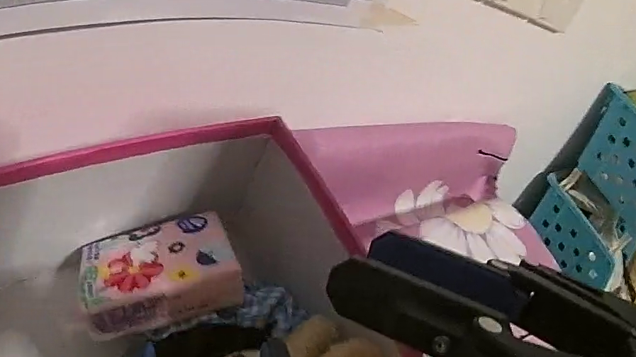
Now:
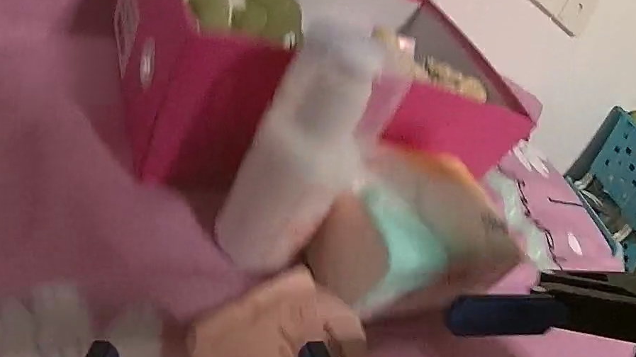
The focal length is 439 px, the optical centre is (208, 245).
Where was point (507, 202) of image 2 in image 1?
out of view
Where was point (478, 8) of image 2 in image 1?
[402, 51]
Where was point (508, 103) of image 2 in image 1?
out of view
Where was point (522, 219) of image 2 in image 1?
out of view
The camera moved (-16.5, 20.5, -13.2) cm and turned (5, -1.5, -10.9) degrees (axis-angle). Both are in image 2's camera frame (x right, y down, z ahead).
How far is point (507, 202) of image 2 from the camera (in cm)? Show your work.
Match in image 1: out of view, so can't triangulate
Depth by eye ≈ 34.6 cm
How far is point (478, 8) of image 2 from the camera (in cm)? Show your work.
Match in image 1: (402, 51)
Lens distortion: too large to triangulate
Depth by eye ≈ 39.9 cm
